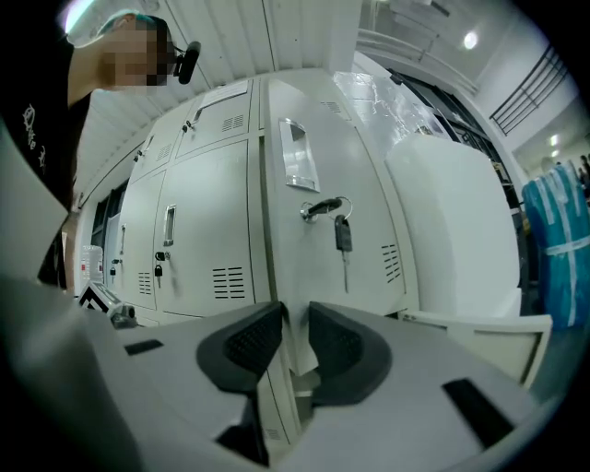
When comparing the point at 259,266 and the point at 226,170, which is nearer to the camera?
the point at 259,266

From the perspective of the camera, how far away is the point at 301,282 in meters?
0.116

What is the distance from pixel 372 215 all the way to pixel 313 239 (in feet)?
0.422

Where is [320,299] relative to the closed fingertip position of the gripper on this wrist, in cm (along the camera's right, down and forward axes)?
(3.1, 0.9, 1.5)

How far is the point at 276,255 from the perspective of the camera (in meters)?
0.115

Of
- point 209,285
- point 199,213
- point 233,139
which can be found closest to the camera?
point 209,285

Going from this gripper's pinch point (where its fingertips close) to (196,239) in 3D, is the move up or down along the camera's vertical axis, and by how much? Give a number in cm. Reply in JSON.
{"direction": "up", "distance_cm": 4.0}

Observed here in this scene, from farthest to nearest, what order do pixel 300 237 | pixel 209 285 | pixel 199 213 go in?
pixel 199 213 > pixel 209 285 > pixel 300 237

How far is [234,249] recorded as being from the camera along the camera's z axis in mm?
260

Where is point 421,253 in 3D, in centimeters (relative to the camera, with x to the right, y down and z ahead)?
(26.3, 4.1, 22.5)

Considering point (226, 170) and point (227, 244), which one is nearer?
point (227, 244)

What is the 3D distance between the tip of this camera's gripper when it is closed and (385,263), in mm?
173

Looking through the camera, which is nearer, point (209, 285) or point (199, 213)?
point (209, 285)

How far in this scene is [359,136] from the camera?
285mm

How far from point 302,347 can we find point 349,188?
190mm

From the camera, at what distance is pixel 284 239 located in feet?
0.382

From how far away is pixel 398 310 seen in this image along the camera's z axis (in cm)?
20.9

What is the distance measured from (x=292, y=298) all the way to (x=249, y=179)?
0.880 ft

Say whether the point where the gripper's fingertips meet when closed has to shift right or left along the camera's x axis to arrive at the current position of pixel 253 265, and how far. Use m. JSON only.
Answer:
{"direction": "left", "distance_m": 0.070}

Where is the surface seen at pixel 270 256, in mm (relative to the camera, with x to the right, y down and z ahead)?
(-44, 44, 253)

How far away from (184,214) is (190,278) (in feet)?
0.508

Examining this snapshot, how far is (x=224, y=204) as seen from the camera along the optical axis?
28.1 centimetres

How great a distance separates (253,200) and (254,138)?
0.184m

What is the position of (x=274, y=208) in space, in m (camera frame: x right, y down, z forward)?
(-0.017, -0.021, 0.119)

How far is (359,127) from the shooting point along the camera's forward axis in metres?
0.300

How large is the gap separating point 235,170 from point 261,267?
232 mm

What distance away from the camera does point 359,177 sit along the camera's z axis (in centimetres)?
20.1
